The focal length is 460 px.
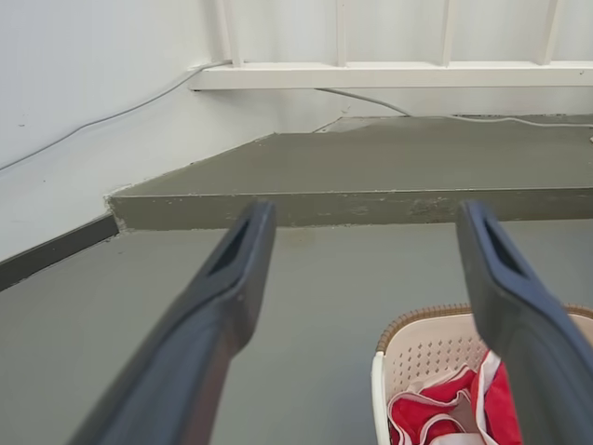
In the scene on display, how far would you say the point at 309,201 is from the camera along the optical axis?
83.6 cm

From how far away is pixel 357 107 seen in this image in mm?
1074

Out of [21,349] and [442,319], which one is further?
[21,349]

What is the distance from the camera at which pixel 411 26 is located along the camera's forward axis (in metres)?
1.002

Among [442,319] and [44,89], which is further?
[44,89]

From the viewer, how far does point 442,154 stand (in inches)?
36.15

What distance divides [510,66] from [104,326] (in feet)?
2.687

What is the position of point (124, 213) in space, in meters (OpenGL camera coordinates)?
(-0.314, 0.018, -0.872)

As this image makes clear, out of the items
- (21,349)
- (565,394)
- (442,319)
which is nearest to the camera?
(565,394)

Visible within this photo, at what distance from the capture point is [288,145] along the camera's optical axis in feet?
3.221

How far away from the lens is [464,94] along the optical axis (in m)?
1.035

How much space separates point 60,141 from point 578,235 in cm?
90.5

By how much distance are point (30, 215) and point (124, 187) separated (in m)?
0.154

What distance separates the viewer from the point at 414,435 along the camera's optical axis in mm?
499

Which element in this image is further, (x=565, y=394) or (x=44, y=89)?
(x=44, y=89)

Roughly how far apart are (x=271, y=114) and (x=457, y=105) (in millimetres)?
450

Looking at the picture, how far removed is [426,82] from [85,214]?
661 mm

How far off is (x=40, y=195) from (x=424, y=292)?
0.637m

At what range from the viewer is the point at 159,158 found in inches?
34.65

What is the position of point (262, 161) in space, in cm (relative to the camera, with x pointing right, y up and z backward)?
(-6.9, 12.6, -93.2)

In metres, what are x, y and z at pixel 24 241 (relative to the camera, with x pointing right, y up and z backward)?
(-0.443, -0.029, -0.791)

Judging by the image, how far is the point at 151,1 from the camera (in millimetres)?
731

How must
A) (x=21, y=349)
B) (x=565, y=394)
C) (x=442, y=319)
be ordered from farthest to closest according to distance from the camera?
1. (x=21, y=349)
2. (x=442, y=319)
3. (x=565, y=394)
